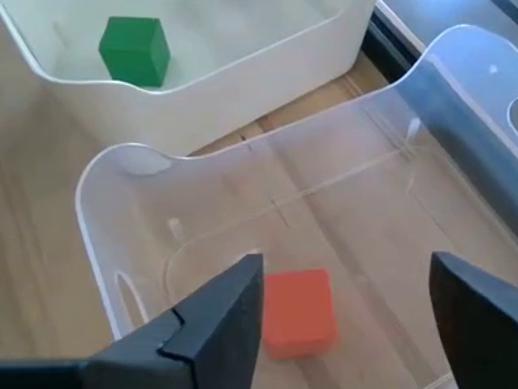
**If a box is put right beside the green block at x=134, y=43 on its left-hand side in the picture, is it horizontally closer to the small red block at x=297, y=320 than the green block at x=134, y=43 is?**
No.

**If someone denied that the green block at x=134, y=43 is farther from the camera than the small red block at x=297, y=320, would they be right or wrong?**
Wrong.

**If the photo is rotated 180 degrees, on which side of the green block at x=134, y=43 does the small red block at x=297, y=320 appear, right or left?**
Left.

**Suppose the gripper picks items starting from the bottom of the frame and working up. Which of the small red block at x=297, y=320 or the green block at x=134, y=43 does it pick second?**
The green block.

